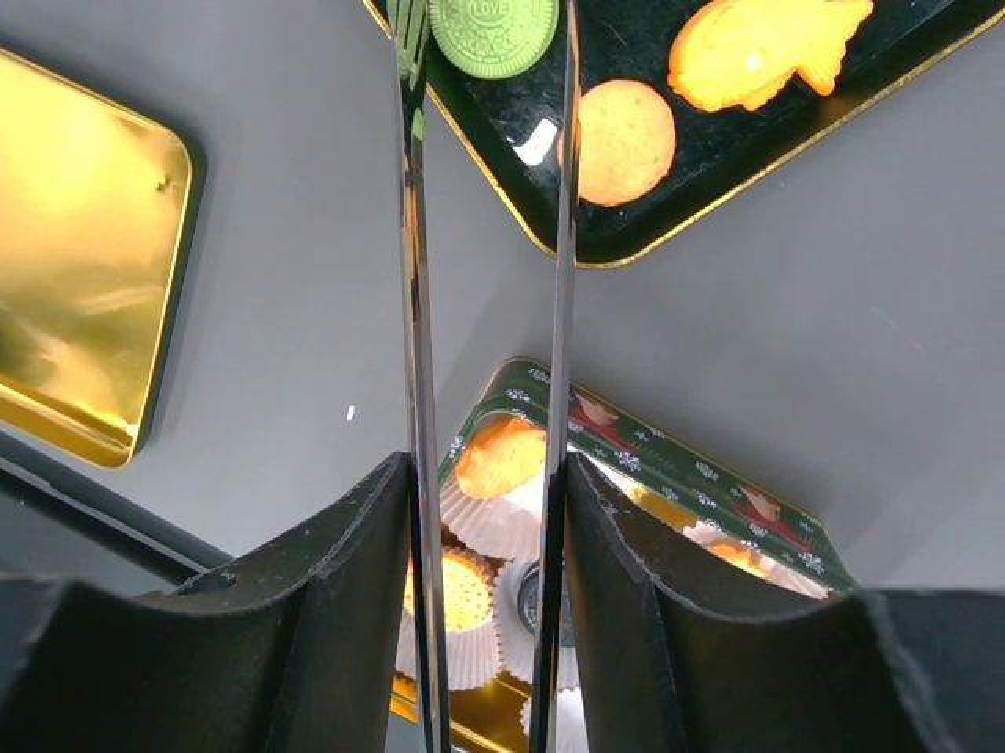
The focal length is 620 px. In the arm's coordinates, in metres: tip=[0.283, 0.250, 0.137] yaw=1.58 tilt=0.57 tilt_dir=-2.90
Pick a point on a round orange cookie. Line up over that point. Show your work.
Round orange cookie: pixel (504, 454)
Spot straight below the gripper: (533, 340)
Error right in the picture ≈ -0.008 m
Error up in the picture ≈ -0.043 m
Picture right, in the arm's axes = (cos(yaw), sin(yaw)) = (cos(1.58), sin(1.58)) = (-0.009, 1.000)
Picture up, in the arm's axes = (-sin(yaw), cos(yaw)) = (-1.000, -0.009)
Move = error right × picture right + error up × picture up = -0.008 × (-0.009, 1.000) + (-0.043) × (-1.000, -0.009) = (0.043, -0.008) m
New position = tip + move = (0.283, 0.250) + (0.043, -0.008) = (0.326, 0.242) m
Length of the move = √(0.043² + (-0.008)²) = 0.044 m
Lined up already (within 0.02 m)? 0.044 ≥ 0.02, so no
